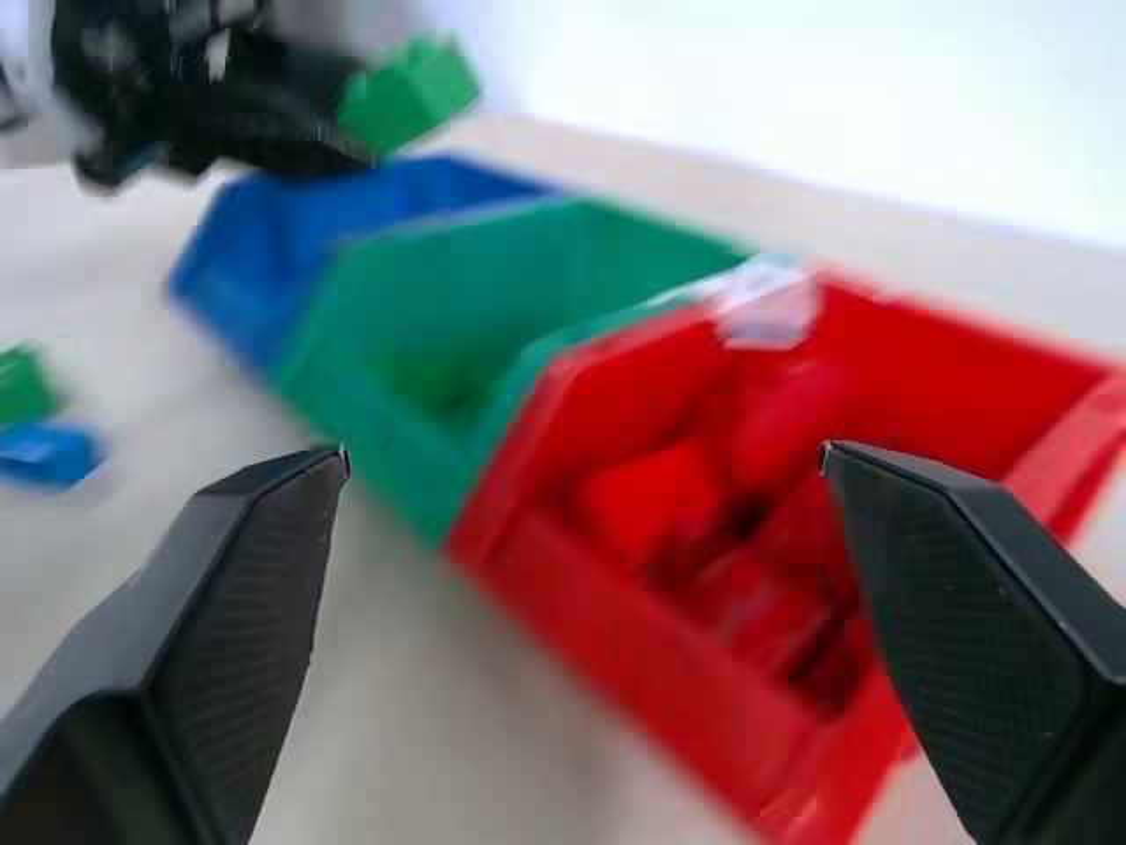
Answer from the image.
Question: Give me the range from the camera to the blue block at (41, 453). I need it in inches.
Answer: 10.2 in

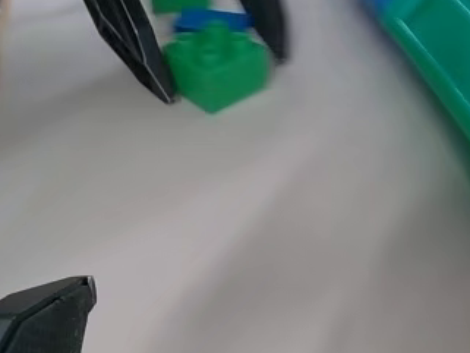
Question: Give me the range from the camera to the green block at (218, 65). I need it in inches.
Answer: 9.2 in

